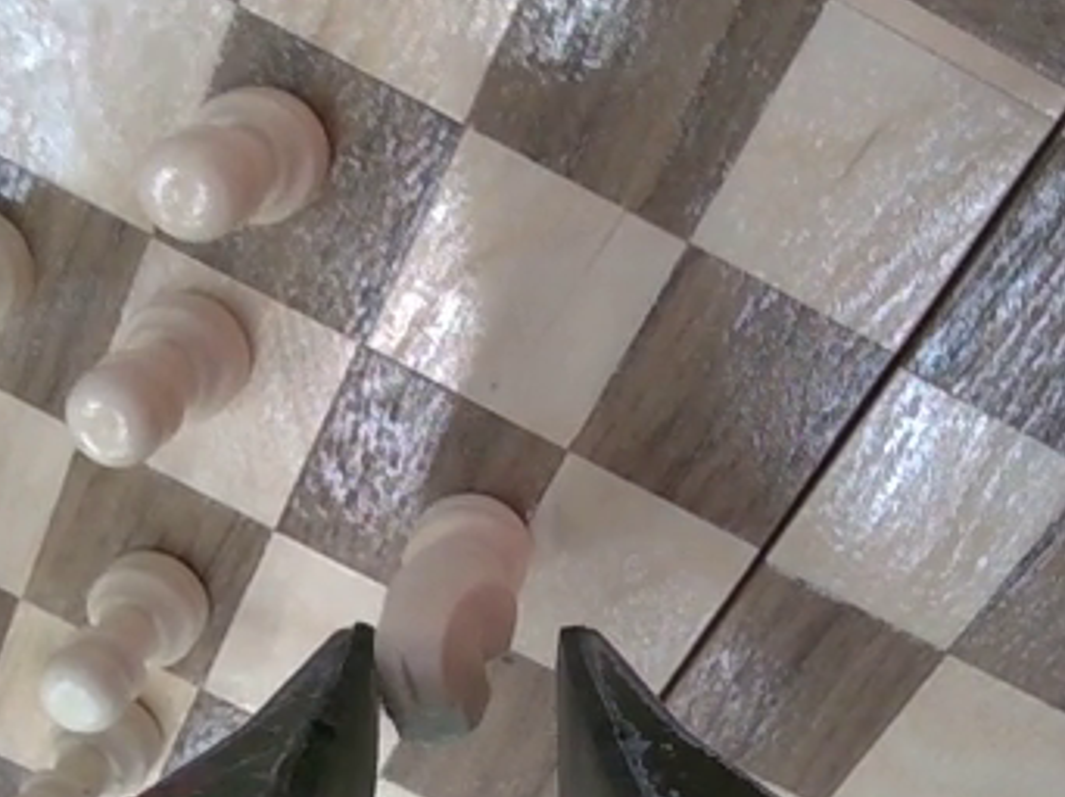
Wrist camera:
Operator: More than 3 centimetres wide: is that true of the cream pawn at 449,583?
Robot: no
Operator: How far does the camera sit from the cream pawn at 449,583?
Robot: I'd estimate 5.5 inches.
